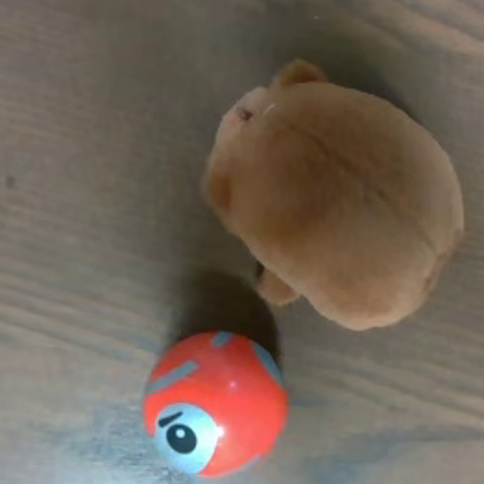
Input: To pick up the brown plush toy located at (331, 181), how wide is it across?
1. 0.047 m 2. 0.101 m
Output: 2
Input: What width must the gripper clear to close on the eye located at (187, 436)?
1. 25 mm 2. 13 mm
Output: 1
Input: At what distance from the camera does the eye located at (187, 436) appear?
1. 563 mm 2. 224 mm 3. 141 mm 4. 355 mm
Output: 2
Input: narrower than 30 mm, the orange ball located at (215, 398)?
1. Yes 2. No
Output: 2
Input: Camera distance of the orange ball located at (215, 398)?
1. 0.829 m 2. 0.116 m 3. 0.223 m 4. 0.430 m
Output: 3
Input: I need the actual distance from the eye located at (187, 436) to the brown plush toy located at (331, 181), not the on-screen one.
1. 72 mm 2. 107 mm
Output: 2
